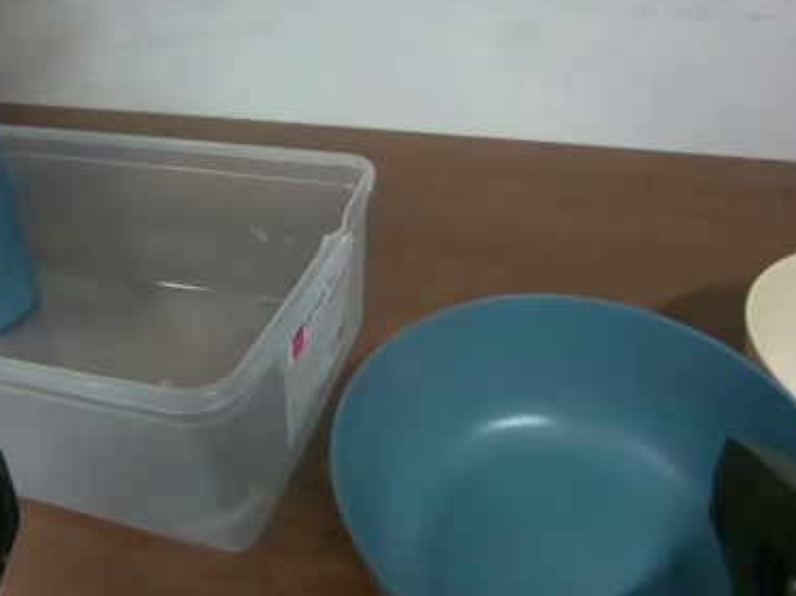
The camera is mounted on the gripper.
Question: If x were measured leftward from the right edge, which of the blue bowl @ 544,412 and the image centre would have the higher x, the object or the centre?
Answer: the centre

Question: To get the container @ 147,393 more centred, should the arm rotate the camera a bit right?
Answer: no

